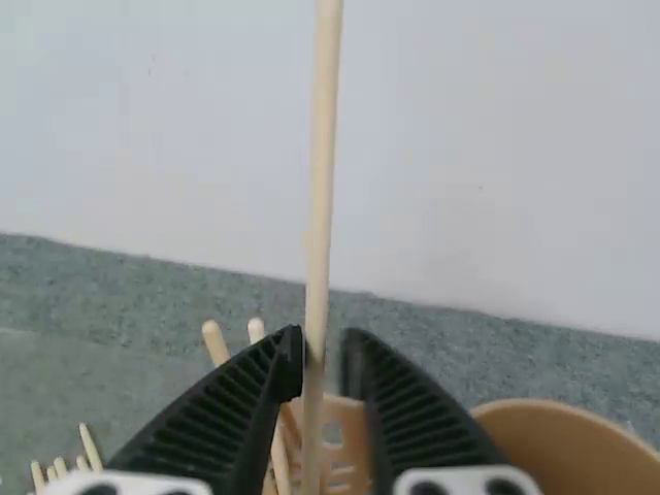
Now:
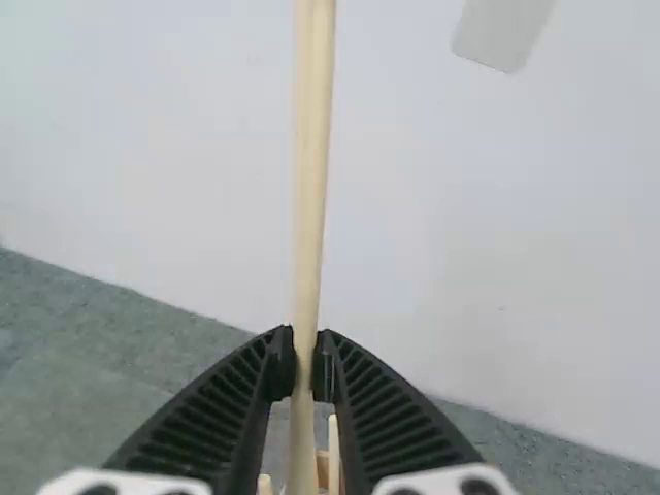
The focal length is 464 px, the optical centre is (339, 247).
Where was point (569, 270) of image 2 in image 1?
[557, 123]
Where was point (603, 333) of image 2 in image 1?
[600, 197]
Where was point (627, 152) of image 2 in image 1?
out of view
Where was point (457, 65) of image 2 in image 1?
out of view
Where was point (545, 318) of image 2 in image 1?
[531, 189]
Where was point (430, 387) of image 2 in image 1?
[409, 294]
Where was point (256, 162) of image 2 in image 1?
[150, 41]
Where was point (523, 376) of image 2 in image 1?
[512, 264]
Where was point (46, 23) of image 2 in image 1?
out of view
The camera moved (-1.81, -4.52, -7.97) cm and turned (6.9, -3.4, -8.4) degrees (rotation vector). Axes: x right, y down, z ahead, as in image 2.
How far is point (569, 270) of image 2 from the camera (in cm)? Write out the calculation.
In image 1: (557, 123)
Lens distortion: small
With the camera's turn undone = (557, 123) rotated by (-6.9, 3.4, 8.4) degrees = (599, 213)
Parallax in y = 213 - 270 = -57 px
Pixels from centre = 213 - 247 = -34 px
Depth = (focal length × move down - pixels from centre × move ahead) / parallax = (464 × (-4.52) - (-34) × (-7.97)) / (-57) = (-2097.28 - 270.98) / (-57) = -2368.26 / (-57) = 41.5 cm
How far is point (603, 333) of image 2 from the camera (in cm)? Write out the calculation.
In image 1: (600, 197)
Lens distortion: small
With the camera's turn undone = (600, 197) rotated by (-6.9, 3.4, 8.4) degrees = (638, 294)
Parallax in y = 294 - 333 = -39 px
Pixels from centre = 294 - 247 = 47 px
Depth = (focal length × move down - pixels from centre × move ahead) / parallax = (464 × (-4.52) - 47 × (-7.97)) / (-39) = (-2097.28 - (-374.59)) / (-39) = -1722.69 / (-39) = 44.2 cm
